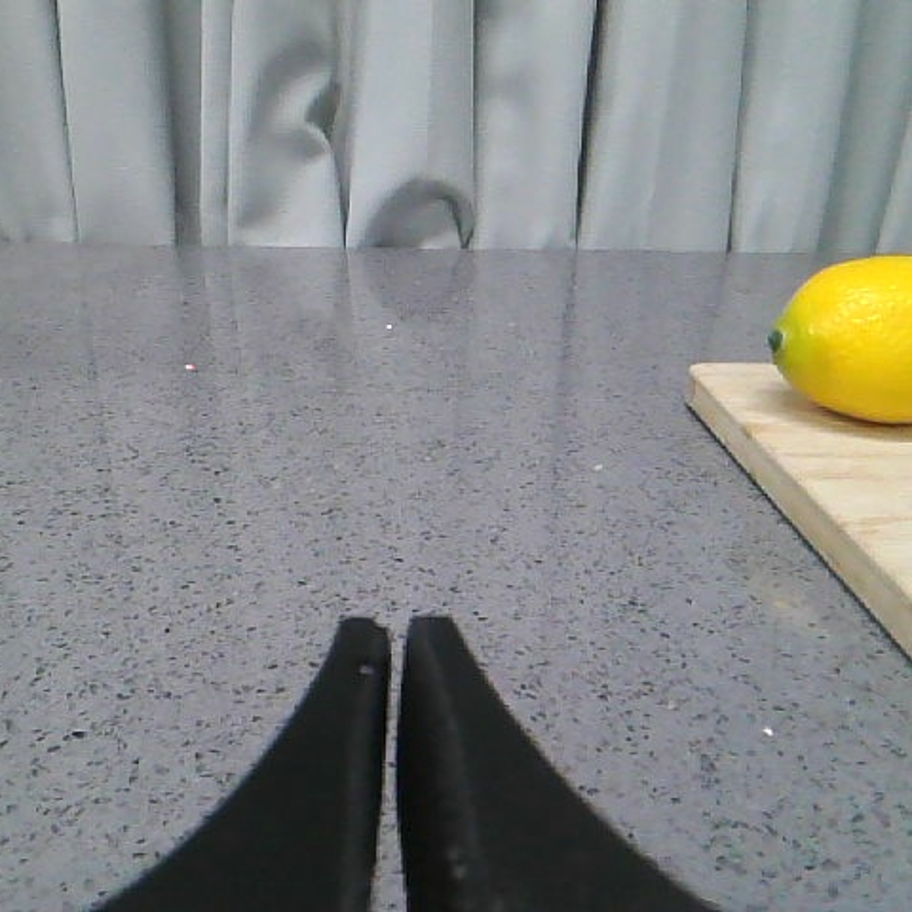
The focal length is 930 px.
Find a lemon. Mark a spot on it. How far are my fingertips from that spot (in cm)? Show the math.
Where the fingertips would meet: at (394, 684), depth ≈ 11.6 cm
Lemon: at (895, 341), depth ≈ 34.0 cm
Ahead = object depth − fingertip depth = 34.0 − 11.6 = 22.4 cm
Right of the fingertips ≈ 17.9 cm
Down from the fingertips ≈ -6.1 cm
Distance = √(ahead² + right² + down²) = √(22.4² + 17.9² + (-6.1)²) = 29.3 cm
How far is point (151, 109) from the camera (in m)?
0.678
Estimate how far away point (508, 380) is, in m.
0.463
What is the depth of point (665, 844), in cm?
20.4
